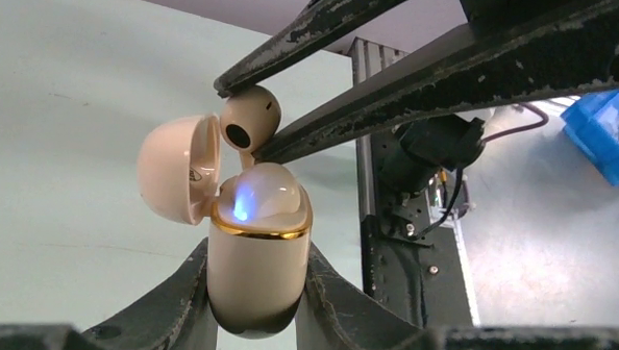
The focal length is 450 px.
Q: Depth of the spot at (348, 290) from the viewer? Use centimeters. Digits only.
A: 10.1
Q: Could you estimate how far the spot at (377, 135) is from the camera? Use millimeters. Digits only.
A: 645
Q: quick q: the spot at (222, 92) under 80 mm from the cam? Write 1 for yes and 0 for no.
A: 0
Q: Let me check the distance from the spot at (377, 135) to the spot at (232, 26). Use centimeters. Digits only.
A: 29.7
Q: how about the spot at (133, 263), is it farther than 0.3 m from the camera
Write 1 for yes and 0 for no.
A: 1
